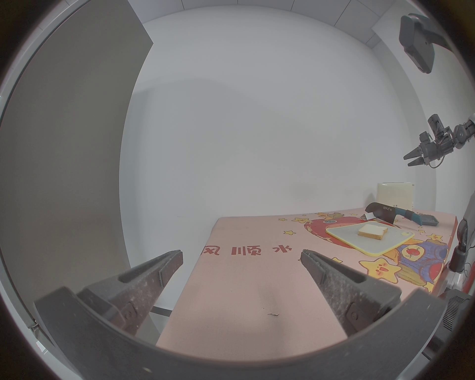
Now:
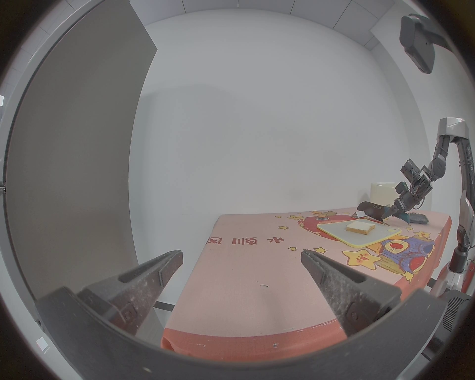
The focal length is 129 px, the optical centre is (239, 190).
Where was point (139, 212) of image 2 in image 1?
[133, 214]
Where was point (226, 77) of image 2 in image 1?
[225, 71]
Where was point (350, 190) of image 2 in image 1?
[356, 190]
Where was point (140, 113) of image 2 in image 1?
[135, 110]
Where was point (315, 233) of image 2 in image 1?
[325, 240]
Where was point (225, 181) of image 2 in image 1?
[224, 181]
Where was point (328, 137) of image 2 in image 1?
[333, 135]
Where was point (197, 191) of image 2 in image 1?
[193, 192]
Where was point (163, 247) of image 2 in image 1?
[158, 251]
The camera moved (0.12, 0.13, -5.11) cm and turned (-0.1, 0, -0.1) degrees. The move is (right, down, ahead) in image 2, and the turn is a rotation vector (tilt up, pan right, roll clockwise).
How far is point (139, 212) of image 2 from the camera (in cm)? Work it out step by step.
Same point in image 1: (133, 214)
Lens distortion: too large to triangulate
Depth ≈ 63.4 cm
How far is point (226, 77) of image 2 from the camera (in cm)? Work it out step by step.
Same point in image 1: (225, 71)
Lens distortion: too large to triangulate
Depth ≈ 64.2 cm
